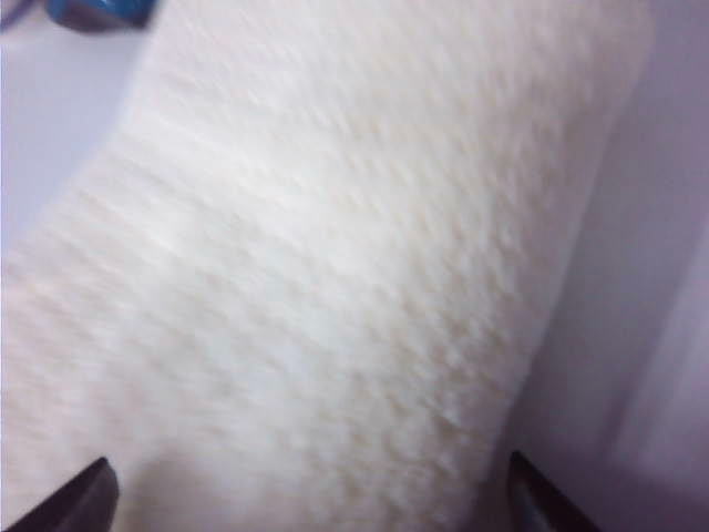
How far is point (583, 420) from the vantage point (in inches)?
3.92

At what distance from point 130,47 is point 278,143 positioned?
0.17 m

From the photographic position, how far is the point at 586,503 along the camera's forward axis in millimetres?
94

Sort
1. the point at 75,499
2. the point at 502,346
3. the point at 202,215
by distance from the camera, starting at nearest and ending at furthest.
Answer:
1. the point at 75,499
2. the point at 502,346
3. the point at 202,215

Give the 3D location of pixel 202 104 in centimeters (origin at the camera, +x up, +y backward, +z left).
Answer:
(4.8, -15.3, 4.8)

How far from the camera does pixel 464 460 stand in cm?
10.3

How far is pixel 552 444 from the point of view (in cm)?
10.0

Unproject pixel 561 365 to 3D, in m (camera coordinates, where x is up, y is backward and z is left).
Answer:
(-0.021, -0.105, -0.042)

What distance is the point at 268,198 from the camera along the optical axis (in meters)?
0.13

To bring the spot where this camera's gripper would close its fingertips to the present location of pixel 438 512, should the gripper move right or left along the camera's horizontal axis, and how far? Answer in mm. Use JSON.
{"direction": "right", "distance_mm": 24}

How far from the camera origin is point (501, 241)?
0.11m

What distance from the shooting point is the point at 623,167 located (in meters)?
0.12

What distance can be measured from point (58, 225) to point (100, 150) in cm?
2.9

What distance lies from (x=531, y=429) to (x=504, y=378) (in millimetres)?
11

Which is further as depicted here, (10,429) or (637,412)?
(10,429)

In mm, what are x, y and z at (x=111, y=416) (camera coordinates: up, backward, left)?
(-38, -126, 62)

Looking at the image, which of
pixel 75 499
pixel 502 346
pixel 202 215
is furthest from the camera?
pixel 202 215

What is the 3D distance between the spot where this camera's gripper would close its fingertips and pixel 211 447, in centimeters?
3.0

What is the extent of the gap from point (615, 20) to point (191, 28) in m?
0.13

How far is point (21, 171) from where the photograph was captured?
0.26 meters

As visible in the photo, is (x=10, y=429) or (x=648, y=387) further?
(x=10, y=429)

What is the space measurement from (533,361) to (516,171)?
42mm

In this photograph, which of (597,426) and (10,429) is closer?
(597,426)

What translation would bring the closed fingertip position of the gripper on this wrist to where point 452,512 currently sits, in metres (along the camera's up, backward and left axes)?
(-0.013, -0.006, -0.027)

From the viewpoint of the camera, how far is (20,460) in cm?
12.9

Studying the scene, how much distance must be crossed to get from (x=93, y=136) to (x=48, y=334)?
0.13 meters
